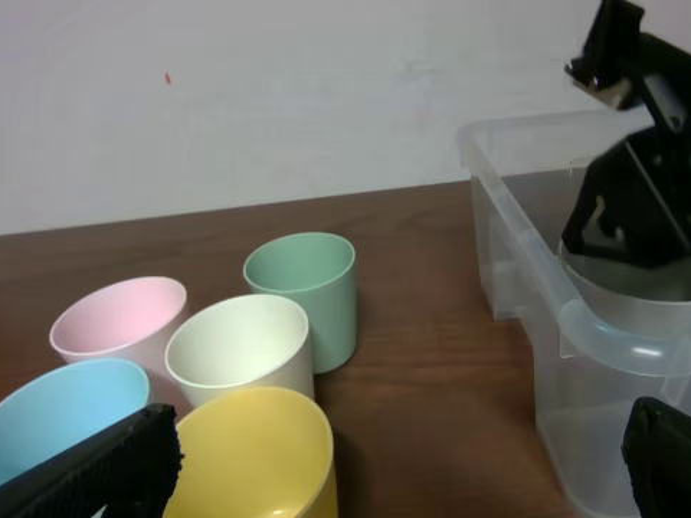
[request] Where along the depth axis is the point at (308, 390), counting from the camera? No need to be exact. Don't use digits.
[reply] twenty-eight centimetres
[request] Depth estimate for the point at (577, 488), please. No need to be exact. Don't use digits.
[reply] twenty-two centimetres
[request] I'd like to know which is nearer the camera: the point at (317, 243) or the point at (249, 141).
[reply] the point at (317, 243)
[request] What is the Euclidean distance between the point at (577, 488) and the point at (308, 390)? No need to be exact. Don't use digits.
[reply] fifteen centimetres
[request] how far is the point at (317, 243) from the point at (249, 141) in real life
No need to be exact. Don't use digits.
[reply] twenty-seven centimetres
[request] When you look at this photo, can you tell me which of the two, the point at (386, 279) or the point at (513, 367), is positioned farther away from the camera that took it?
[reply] the point at (386, 279)
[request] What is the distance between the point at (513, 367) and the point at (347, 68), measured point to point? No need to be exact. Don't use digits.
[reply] thirty-seven centimetres
